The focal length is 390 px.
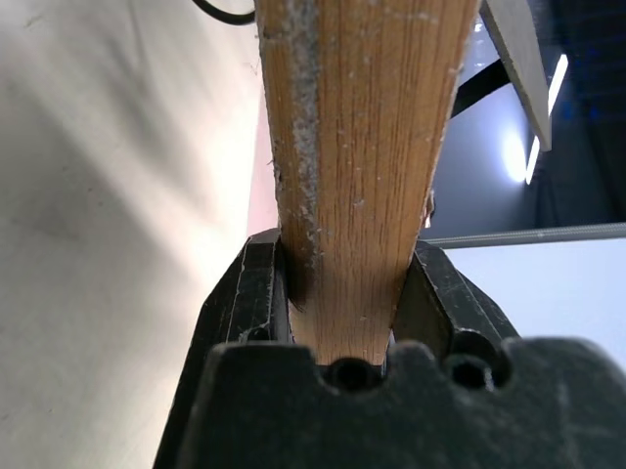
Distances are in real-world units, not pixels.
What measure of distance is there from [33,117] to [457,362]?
6.30 inches

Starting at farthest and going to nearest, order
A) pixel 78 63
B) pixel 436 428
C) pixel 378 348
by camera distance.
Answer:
pixel 78 63 → pixel 378 348 → pixel 436 428

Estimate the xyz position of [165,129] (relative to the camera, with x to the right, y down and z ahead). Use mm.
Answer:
(-82, -60, 221)

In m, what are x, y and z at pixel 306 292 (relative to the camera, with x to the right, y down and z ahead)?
(0.000, 0.014, 0.089)

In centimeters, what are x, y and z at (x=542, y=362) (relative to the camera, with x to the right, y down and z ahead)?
(3.7, 2.0, 6.1)

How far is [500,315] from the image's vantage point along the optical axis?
0.071m

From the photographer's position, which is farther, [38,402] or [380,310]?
[38,402]

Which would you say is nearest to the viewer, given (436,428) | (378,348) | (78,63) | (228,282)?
(436,428)

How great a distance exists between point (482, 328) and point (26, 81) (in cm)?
16.7

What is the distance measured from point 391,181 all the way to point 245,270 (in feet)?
0.109

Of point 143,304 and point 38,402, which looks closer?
point 38,402

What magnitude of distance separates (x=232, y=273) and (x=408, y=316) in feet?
0.129

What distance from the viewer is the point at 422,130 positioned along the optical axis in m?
0.064

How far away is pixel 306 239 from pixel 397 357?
0.028m

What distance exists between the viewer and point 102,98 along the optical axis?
0.175 m

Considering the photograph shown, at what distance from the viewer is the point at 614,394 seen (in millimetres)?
56

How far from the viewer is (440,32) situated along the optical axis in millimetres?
61

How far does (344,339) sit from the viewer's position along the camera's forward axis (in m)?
0.105

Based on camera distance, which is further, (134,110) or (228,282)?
(134,110)

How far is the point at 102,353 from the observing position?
15.6 cm

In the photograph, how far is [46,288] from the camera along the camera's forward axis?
0.137 meters

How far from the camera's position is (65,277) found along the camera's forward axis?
0.144 meters
